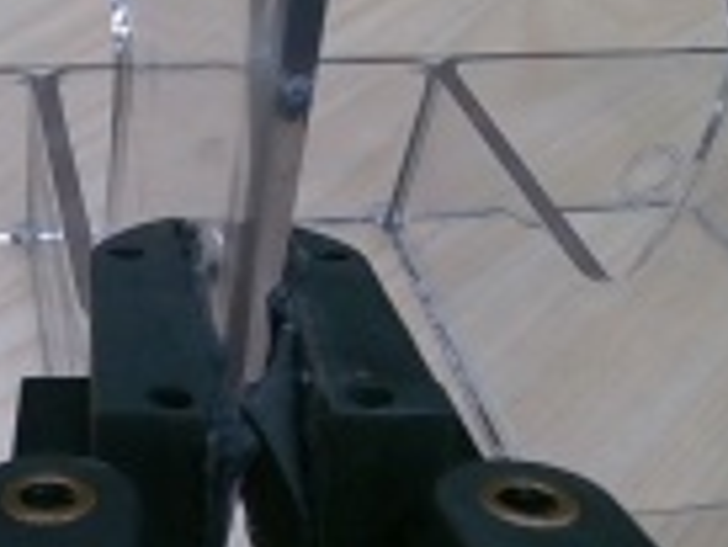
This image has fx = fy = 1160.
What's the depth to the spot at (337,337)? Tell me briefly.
The z-distance from the camera to the spot at (337,337) is 3.5 inches.
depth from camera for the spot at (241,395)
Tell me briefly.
From the viewpoint of this photo, the spot at (241,395) is 3.5 inches away.
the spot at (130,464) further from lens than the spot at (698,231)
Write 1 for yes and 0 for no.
0
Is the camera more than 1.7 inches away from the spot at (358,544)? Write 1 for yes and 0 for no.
1
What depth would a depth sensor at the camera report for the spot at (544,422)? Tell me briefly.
The camera is separated from the spot at (544,422) by 9.0 inches.
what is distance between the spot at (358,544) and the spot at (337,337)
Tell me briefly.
Measured in 3D, the distance from the spot at (358,544) to the spot at (337,337) is 0.6 inches.
